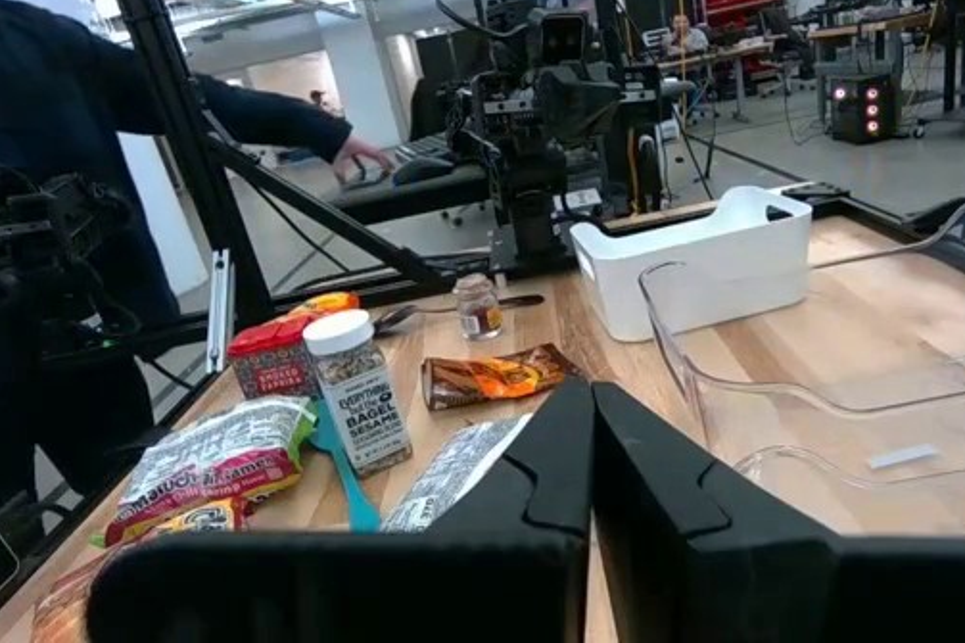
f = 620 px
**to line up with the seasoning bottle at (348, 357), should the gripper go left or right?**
Left

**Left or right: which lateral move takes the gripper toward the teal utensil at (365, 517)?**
Left

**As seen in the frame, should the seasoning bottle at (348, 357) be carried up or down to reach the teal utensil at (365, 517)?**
Down

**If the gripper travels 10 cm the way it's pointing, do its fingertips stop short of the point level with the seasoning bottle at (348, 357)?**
Yes

